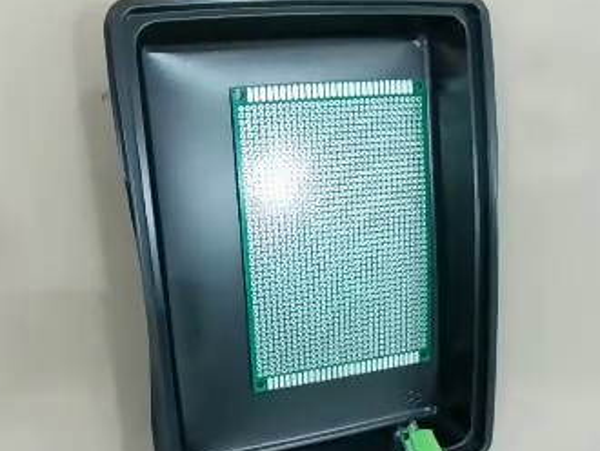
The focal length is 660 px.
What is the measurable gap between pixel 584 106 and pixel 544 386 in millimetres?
140

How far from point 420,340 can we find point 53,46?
0.624 ft

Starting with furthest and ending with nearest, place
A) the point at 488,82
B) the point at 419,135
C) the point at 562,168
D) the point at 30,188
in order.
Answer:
the point at 562,168
the point at 419,135
the point at 488,82
the point at 30,188

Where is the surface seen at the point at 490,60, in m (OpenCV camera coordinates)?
(0.073, -0.063, 0.240)

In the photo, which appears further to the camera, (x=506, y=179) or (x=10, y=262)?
(x=506, y=179)

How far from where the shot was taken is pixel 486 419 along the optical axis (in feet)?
0.869

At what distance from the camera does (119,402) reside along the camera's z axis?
0.240 m

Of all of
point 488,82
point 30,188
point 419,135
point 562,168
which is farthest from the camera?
point 562,168

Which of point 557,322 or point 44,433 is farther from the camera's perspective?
point 557,322

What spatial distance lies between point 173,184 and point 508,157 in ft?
0.488

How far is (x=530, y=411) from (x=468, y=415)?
0.212 ft

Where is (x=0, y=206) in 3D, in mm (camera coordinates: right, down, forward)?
(-105, -8, 215)

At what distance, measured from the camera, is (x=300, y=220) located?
10.01 inches

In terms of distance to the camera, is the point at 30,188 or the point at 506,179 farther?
the point at 506,179

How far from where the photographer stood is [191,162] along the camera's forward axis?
0.236m

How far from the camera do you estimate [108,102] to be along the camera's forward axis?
0.733 ft

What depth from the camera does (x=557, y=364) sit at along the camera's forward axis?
31.4 cm

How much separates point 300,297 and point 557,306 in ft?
0.450

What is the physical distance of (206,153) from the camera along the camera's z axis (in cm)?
23.7

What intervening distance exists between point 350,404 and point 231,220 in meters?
0.095

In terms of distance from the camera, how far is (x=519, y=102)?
0.283 m

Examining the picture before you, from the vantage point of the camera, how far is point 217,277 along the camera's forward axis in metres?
0.245

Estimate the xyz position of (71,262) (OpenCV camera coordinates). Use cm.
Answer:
(-8.2, 1.3, 22.7)
